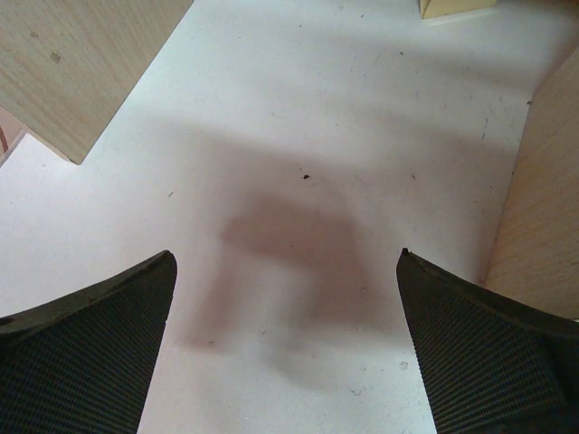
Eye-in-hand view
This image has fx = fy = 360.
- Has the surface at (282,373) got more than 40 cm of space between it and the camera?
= No.
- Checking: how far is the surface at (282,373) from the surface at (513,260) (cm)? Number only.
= 12.0
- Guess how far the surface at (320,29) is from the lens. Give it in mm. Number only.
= 245
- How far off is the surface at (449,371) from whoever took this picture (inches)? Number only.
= 4.0
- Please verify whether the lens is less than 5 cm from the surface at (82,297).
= No.
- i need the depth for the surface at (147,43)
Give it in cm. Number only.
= 23.5
